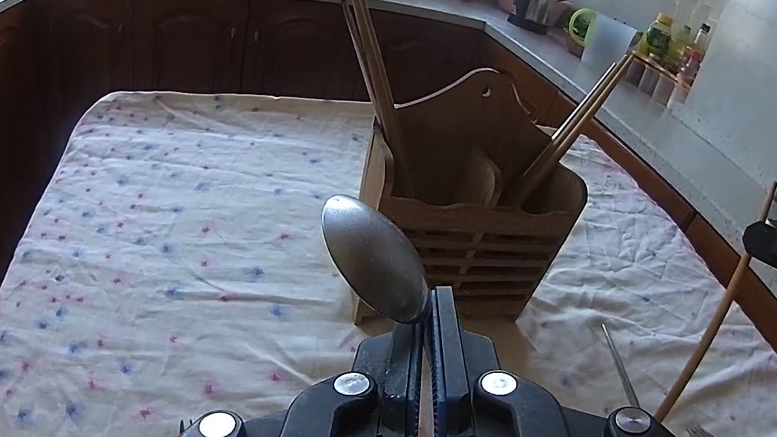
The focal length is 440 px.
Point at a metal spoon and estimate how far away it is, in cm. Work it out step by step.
Position in the image: (374, 256)
Endpoints: (331, 197), (419, 319)
Size in pixels = sqrt((419 - 331)**2 + (319 - 197)**2) = 150 px
Actual size ~ 3.7 cm
Distance = focal length * actual size / size in pixels = 440 * 3.7 / 150 = 10.9 cm
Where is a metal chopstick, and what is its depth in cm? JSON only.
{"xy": [618, 364], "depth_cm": 33.4}
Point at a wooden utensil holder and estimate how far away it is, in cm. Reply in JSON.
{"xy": [476, 233], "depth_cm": 28.3}
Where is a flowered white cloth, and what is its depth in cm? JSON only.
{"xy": [173, 233], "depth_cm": 32.8}
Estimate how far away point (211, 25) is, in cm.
106.8
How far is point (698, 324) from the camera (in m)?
0.399
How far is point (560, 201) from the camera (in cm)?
30.8
